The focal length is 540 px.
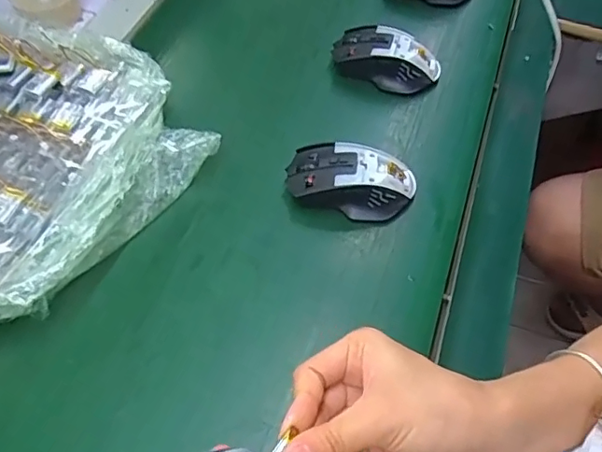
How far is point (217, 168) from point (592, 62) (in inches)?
19.83

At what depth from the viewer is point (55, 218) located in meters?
0.445

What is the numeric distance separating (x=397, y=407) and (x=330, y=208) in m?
0.259

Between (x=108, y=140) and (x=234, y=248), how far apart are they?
0.452 ft

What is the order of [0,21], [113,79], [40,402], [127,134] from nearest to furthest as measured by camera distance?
[40,402]
[127,134]
[113,79]
[0,21]

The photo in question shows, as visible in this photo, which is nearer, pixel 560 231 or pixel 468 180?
pixel 468 180

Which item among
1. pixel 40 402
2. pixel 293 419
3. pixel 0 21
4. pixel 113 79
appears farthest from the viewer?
pixel 0 21

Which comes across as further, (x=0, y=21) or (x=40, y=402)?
(x=0, y=21)

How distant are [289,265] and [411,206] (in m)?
0.124

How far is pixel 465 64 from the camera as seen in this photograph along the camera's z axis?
61.2 centimetres

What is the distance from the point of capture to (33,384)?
42.1 cm

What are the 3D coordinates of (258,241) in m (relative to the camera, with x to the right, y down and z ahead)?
(-0.037, 0.014, 0.477)

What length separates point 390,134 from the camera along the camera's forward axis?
54.5 centimetres

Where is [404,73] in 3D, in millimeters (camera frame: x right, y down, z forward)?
(110, -162, 564)

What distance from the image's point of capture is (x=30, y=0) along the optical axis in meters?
0.603

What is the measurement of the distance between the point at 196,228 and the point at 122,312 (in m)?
0.095

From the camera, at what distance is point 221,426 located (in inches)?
15.07

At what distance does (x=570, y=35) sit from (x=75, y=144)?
579mm

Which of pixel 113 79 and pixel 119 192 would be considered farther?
pixel 113 79

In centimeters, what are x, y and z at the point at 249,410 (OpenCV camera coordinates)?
(-3.6, 13.4, 39.3)

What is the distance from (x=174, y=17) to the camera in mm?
858

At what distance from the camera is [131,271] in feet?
1.517

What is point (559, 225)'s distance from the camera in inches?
29.20
